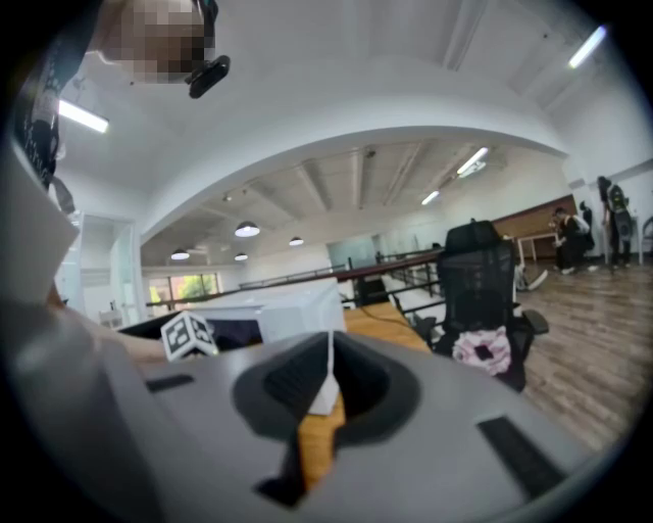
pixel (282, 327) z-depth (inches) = 9.6
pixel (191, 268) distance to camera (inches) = 163.6
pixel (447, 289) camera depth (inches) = 34.4
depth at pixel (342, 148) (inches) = 53.0
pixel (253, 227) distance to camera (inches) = 129.1
